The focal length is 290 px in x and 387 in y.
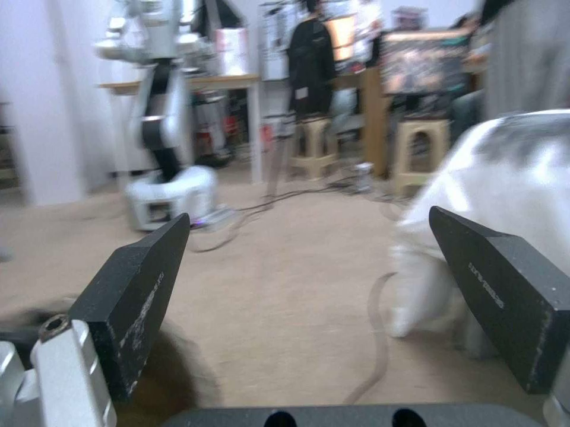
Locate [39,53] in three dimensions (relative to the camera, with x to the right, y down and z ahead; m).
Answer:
(-1.794, -0.874, 2.059)

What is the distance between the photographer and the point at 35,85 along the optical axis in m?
2.082

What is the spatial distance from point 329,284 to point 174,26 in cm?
154.9

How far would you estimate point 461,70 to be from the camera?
1.926 m

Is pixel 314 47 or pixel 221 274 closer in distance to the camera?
pixel 221 274

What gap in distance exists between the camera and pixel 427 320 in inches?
36.56

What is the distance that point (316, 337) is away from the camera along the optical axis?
3.192ft

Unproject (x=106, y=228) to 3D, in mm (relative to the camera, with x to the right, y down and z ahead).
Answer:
(-1126, 70, 1780)

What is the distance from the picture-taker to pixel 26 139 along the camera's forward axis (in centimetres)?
211.0

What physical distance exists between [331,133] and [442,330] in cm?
172.5

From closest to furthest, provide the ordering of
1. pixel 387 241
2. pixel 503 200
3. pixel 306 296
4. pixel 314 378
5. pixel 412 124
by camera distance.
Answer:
pixel 503 200
pixel 314 378
pixel 306 296
pixel 387 241
pixel 412 124

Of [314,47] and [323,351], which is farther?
[314,47]

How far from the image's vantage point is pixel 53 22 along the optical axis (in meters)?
2.112

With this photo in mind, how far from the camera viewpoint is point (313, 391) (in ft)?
2.630

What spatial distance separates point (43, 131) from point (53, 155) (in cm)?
14.5

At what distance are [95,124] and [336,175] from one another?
2238mm

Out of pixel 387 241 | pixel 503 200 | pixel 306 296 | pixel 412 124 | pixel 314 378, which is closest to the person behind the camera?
pixel 503 200

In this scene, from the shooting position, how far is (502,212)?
57.6 centimetres

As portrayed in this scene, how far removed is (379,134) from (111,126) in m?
2.462

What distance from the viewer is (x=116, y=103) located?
2530 mm

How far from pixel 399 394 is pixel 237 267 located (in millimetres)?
818

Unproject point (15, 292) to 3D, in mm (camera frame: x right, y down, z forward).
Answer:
(-1189, 258, 1246)

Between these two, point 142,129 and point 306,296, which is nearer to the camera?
point 306,296
